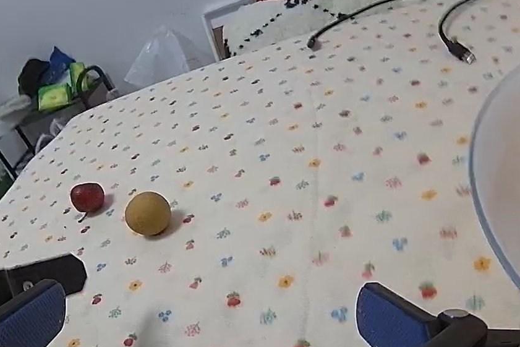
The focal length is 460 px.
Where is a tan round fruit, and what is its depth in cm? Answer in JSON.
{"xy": [148, 213], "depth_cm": 26.9}
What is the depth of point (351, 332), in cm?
16.7
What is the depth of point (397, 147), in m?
0.244
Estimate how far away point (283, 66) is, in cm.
40.4
